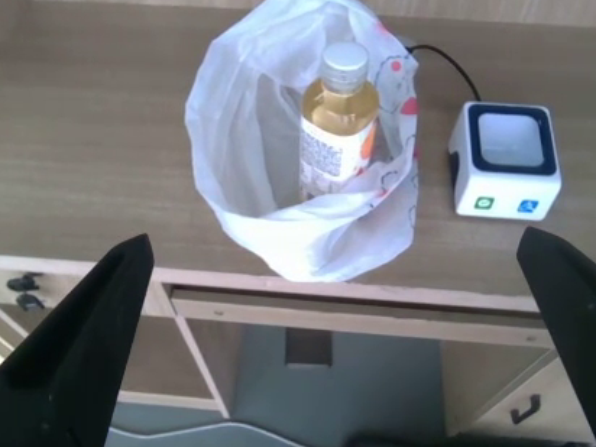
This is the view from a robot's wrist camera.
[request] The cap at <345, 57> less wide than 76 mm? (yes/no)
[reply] Yes.
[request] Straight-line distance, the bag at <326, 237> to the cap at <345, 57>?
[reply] Roughly 149 mm.
